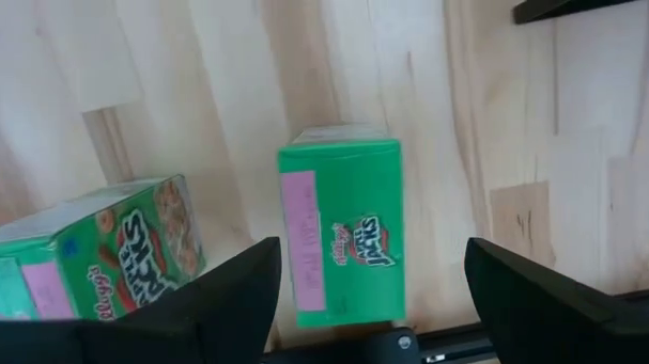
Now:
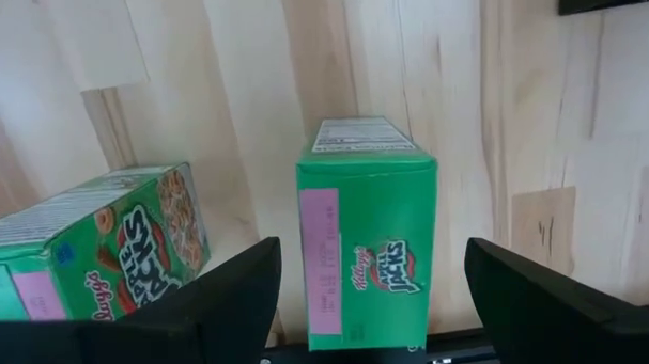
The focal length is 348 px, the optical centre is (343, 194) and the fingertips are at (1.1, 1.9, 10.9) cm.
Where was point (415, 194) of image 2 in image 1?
[384, 173]
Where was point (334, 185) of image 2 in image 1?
[311, 167]
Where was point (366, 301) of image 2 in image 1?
[346, 276]
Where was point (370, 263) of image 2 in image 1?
[347, 239]
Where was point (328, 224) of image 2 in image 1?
[308, 204]
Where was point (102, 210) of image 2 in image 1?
[103, 211]
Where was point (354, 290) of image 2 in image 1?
[335, 266]
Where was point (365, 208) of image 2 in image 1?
[339, 188]
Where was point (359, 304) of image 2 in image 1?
[341, 279]
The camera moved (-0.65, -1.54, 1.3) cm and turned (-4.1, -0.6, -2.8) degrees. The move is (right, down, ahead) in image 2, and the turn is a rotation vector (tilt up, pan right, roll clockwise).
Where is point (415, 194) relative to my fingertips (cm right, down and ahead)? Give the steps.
Match in image 1: (384, 173)
Lens distortion: small
Without the rotation = (384, 173) rotated by (4.1, 0.6, 2.8) degrees = (390, 150)
Disparity in y = 150 - 194 = -44 px
Pixels from centre = 150 - 194 = -44 px
Depth = (focal length * move down - pixels from centre * move ahead) / disparity = (348 * (-1.54) - (-44) * 1.3) / (-44) = (-535.92 - (-57.2)) / (-44) = -478.72 / (-44) = 10.9 cm
Right of the camera = (x - centre x) * depth / focal length = (415 - 343) * 10.9 / 348 = 2.3 cm
Down from the camera = (y - centre y) * depth / focal length = (194 - 194) * 10.9 / 348 = 0.0 cm
From the fingertips = (right, down, depth) - fingertips = (2.3, 0.0, 10.9) - (1.1, 1.9, 10.9) = (1.2, -1.9, 0.0) cm
Between the fingers? maybe
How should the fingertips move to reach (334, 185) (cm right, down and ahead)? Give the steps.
Match in image 1: (311, 167)
Lens distortion: small
Without the rotation = (311, 167) rotated by (4.1, 0.6, 2.8) degrees = (316, 140)
Disparity in y = 140 - 185 = -45 px
Pixels from centre = 140 - 194 = -54 px
Depth = (focal length * move down - pixels from centre * move ahead) / disparity = (348 * (-1.54) - (-54) * 1.3) / (-45) = (-535.92 - (-70.2)) / (-45) = -465.72 / (-45) = 10.3 cm
Right of the camera = (x - centre x) * depth / focal length = (334 - 343) * 10.3 / 348 = -0.3 cm
Down from the camera = (y - centre y) * depth / focal length = (185 - 194) * 10.3 / 348 = -0.3 cm
From the fingertips = (right, down, depth) - fingertips = (-0.3, -0.3, 10.3) - (1.1, 1.9, 10.9) = (-1.4, -2.2, -0.6) cm
Between the fingers? no
